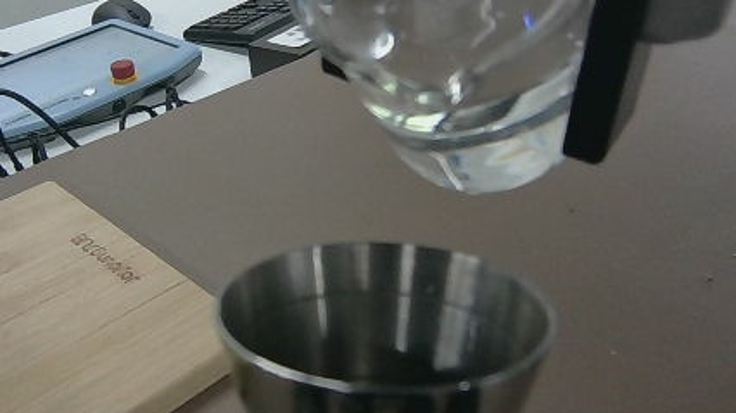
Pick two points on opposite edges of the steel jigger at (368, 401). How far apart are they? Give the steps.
Physical size ≈ 3.6 cm
Edges: (242, 401), (524, 401)
Apparent size = 524 - 242 = 282 px
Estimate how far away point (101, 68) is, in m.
1.020
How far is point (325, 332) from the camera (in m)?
0.132
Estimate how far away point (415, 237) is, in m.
0.507
